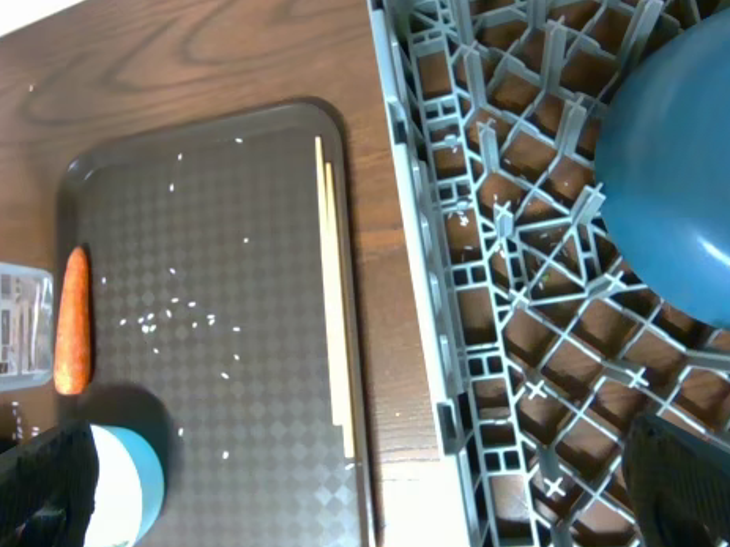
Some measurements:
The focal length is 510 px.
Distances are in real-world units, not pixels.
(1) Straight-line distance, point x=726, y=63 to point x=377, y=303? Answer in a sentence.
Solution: My estimate is 26.9 centimeters.
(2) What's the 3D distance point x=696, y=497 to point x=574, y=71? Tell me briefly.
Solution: Around 37.2 centimeters.
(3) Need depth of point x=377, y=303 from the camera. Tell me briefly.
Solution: 41.5 centimeters from the camera.
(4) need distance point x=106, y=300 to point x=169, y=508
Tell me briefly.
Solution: Close to 19.9 centimeters.
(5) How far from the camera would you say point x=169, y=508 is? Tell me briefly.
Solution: Looks like 44.3 centimeters.
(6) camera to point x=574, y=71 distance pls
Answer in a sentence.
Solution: It's 38.1 centimeters away.
